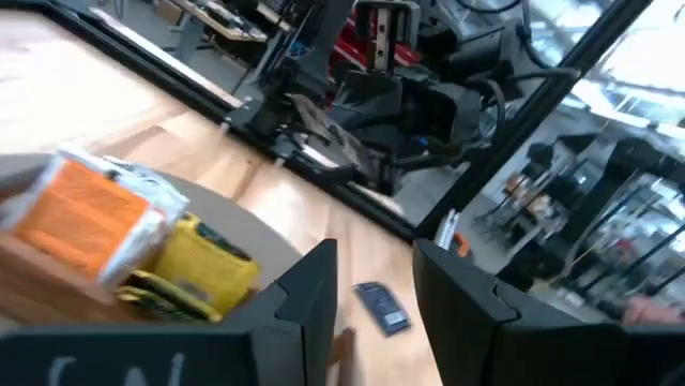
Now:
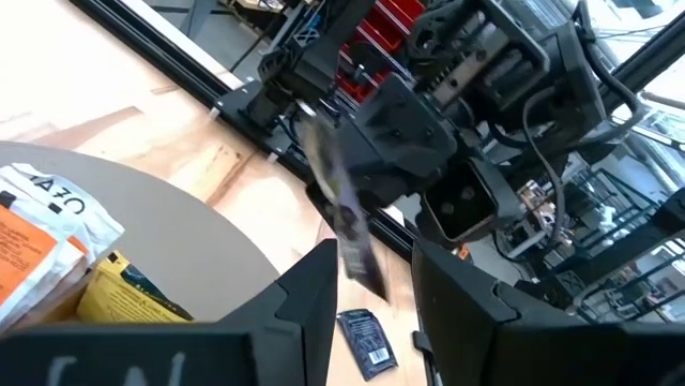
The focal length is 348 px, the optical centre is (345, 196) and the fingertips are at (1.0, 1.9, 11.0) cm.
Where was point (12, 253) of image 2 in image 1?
[119, 214]
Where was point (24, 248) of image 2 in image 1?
[127, 210]
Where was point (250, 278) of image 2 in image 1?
[277, 256]
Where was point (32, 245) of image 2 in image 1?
[132, 207]
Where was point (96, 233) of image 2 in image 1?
[169, 204]
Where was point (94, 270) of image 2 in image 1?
[172, 229]
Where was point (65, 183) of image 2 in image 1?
[143, 169]
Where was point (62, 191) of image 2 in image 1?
[141, 175]
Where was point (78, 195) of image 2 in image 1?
[153, 178]
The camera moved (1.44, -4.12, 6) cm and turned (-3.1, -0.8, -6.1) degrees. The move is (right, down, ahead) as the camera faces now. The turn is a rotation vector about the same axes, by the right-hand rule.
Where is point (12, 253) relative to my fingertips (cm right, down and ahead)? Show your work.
Match in image 1: (119, 214)
Lens distortion: small
With the camera's turn undone = (119, 214) rotated by (3.1, 0.8, 6.1) degrees = (126, 171)
Shift in x = 126 - 12 = 114 px
Pixels from centre = 126 - 345 = -219 px
Depth = (focal length * move right - pixels from centre * move ahead) / shift = (348 * 1.44 - (-219) * 6) / 114 = (501.12 - (-1314)) / 114 = 1815.12 / 114 = 15.9 cm
Right of the camera ~ -15.4 cm
Down from the camera ~ 2.7 cm
From the fingertips = (right, down, depth) - fingertips = (-15.4, 2.7, 15.9) - (1.0, 1.9, 11.0) = (-16.4, 0.8, 4.9) cm
Between the fingers? no
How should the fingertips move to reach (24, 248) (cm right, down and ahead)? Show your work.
Match in image 1: (127, 210)
Lens distortion: small
With the camera's turn undone = (127, 210) rotated by (3.1, 0.8, 6.1) degrees = (134, 168)
Shift in x = 134 - 24 = 110 px
Pixels from centre = 134 - 345 = -211 px
Depth = (focal length * move right - pixels from centre * move ahead) / shift = (348 * 1.44 - (-211) * 6) / 110 = (501.12 - (-1266)) / 110 = 1767.12 / 110 = 16.1 cm
Right of the camera ~ -15.1 cm
Down from the camera ~ 2.4 cm
From the fingertips = (right, down, depth) - fingertips = (-15.1, 2.4, 16.1) - (1.0, 1.9, 11.0) = (-16.1, 0.5, 5.1) cm
Between the fingers? no
